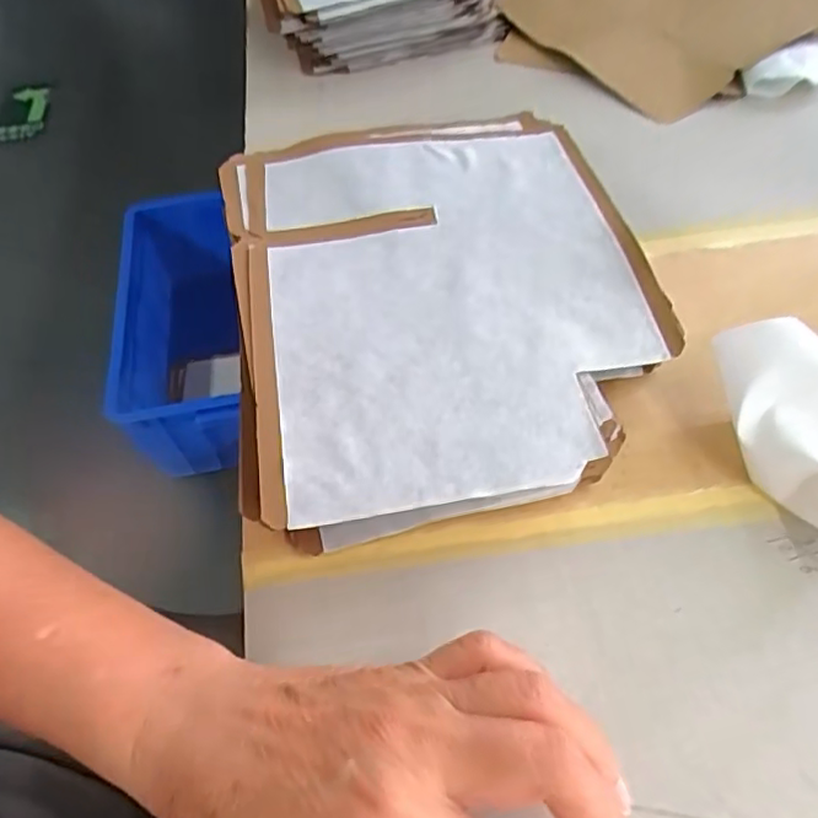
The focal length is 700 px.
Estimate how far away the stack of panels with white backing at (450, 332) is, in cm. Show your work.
Endpoints: (240, 332), (683, 332)
True span ≈ 22.7 cm
Apparent span = 683 - 240 = 443 px
Depth = focal length × true span / apparent span = 700 × 22.7 / 443 = 35.9 cm
